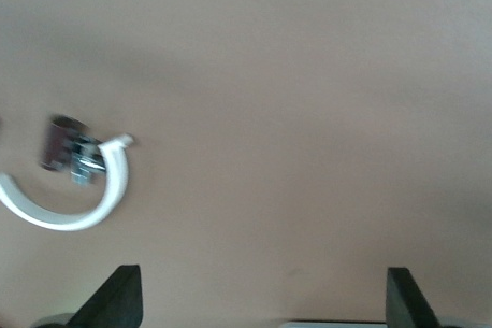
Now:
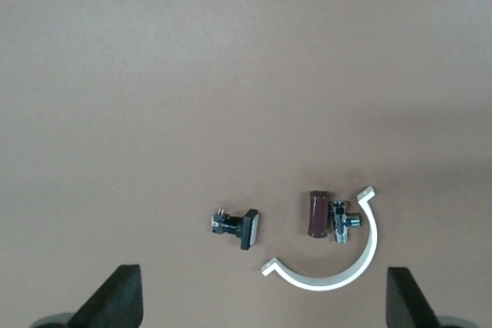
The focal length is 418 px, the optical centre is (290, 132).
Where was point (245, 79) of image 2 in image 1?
out of view
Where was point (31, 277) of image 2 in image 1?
out of view
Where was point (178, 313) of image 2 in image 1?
out of view
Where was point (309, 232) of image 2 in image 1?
[40, 160]
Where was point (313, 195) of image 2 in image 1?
[55, 121]
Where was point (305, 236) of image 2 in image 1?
[40, 162]
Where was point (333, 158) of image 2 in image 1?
[94, 87]
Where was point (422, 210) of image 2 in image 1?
[183, 182]
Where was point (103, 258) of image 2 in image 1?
out of view
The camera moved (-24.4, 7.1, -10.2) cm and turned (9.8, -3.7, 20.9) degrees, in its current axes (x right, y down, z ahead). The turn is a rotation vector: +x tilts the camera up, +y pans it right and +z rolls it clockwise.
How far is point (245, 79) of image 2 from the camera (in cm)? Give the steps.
Same point in image 1: out of view, so can't triangulate
Depth by eye ~ 57.1 cm
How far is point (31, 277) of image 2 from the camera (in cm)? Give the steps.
Same point in image 1: out of view, so can't triangulate
Depth by eye ~ 62.2 cm
